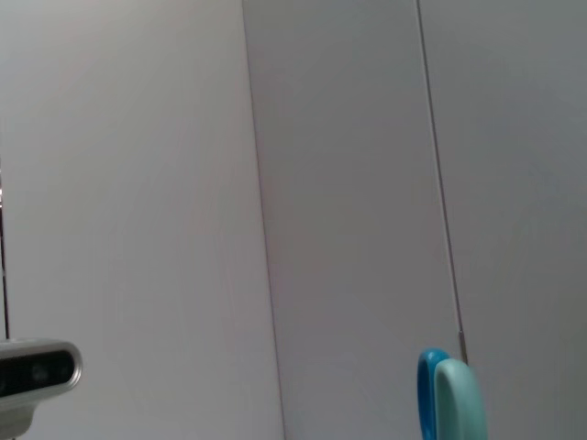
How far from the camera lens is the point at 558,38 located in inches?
16.92

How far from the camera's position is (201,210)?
0.837 meters

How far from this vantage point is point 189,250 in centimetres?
82.1

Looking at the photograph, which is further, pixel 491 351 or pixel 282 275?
pixel 282 275

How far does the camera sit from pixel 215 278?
2.749ft

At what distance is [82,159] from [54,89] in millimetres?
96

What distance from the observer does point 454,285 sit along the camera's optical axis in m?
0.537

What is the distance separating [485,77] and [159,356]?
22.02 inches

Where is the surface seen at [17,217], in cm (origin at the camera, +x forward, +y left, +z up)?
(70.8, 35.5, 0.4)

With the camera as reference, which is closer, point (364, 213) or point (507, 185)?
point (507, 185)

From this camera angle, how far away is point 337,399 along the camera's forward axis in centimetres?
72.8

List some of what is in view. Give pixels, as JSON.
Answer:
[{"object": "handle", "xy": [448, 400]}]

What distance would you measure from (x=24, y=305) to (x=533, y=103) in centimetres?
62.2

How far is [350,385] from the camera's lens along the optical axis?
69.9 cm

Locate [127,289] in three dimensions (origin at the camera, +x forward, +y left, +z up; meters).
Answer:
(0.769, 0.237, -0.094)

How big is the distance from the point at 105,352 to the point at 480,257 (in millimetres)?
506

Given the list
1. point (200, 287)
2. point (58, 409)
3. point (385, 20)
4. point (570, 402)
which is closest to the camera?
point (570, 402)

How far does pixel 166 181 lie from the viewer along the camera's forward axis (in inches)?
32.02
